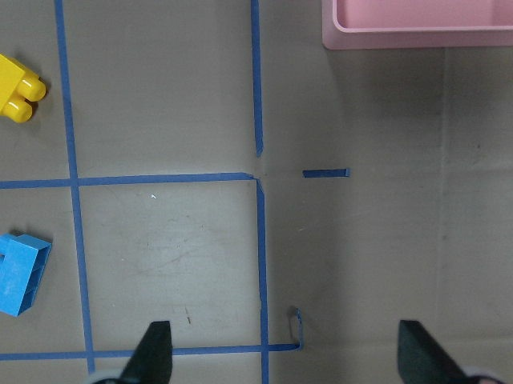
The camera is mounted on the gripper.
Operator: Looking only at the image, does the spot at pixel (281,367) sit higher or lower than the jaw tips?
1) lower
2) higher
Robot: 1)
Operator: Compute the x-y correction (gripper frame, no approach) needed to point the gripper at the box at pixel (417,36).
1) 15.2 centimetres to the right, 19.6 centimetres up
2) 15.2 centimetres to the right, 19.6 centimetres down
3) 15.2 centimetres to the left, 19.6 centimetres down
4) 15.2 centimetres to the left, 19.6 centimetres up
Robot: 1)
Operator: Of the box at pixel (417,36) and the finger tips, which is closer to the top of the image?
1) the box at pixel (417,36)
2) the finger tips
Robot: 1)
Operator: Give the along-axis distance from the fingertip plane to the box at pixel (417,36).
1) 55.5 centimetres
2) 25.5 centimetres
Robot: 2)
